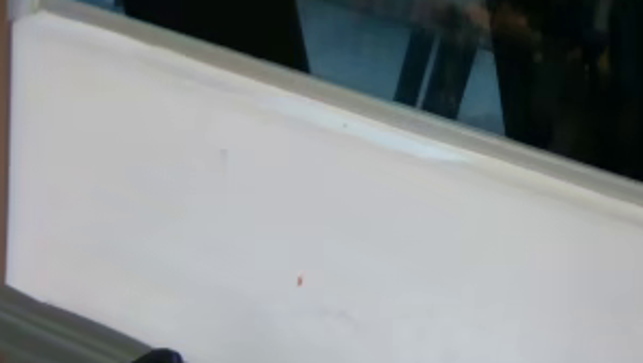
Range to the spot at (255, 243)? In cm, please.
78 cm
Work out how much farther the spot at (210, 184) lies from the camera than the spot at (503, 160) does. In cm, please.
11 cm
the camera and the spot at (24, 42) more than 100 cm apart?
No
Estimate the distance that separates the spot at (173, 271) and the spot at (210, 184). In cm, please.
12 cm
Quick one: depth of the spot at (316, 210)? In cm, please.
74 cm
